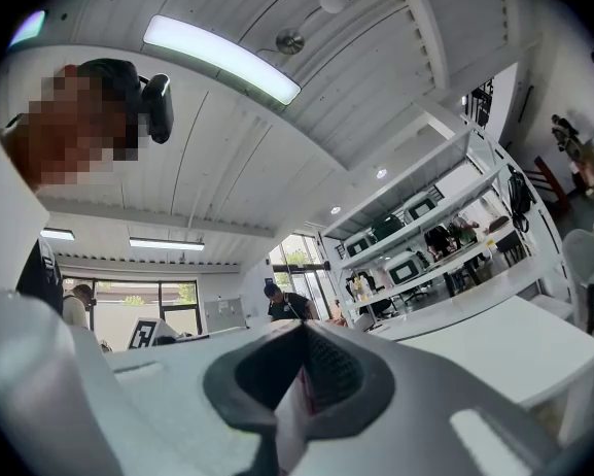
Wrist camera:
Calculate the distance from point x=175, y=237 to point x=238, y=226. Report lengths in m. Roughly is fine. Between point x=175, y=237 and point x=238, y=226, the distance is 1.27 metres.
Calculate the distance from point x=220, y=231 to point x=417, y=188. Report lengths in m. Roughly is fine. Between point x=220, y=231 and point x=417, y=188, the distance is 2.92 metres.
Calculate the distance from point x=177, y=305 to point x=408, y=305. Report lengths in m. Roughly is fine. Between point x=177, y=305 and point x=408, y=305, the distance is 5.77 metres.
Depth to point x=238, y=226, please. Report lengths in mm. Point x=238, y=226 lies at roughly 2866 millimetres from the camera.
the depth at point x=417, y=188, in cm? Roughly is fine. Point x=417, y=188 is at a depth of 143 centimetres.
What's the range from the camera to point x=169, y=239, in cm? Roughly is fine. The z-distance from the camera to point x=169, y=239 is 256 centimetres.
